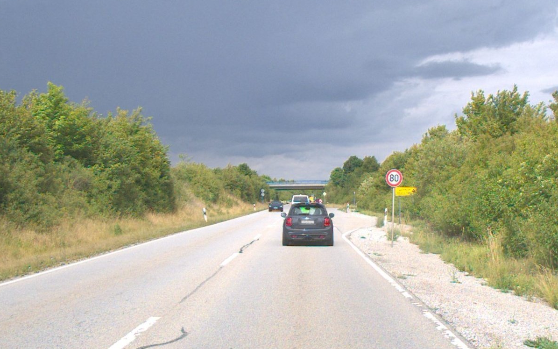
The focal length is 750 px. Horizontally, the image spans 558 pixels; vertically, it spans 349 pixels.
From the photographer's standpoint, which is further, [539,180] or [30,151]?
[30,151]

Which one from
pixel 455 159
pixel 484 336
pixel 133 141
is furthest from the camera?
pixel 133 141

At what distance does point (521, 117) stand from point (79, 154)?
2497 centimetres

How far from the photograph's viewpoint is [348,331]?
873cm

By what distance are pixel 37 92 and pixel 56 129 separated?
21.0 feet

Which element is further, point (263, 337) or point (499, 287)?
point (499, 287)

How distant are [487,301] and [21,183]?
68.8ft

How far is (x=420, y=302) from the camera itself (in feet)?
36.7

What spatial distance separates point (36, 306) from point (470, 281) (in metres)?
9.40

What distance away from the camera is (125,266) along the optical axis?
1798cm

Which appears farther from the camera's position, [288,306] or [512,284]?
[512,284]

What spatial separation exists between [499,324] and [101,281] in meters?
7.95

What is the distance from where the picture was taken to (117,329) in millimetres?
9074

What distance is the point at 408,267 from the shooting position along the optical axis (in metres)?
18.7

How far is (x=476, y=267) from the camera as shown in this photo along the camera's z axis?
18845 millimetres

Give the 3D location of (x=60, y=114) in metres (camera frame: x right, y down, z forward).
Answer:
(-11.25, -2.92, 39.71)

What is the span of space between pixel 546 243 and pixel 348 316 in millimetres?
7610

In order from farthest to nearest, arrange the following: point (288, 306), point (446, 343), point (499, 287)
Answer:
point (499, 287)
point (288, 306)
point (446, 343)

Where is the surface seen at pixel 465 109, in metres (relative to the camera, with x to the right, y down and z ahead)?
(13.25, -4.43, 53.07)

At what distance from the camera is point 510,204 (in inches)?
887

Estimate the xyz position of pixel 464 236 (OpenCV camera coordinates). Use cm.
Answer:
(672, 215, 2698)

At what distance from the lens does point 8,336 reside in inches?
342

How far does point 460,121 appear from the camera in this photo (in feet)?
176
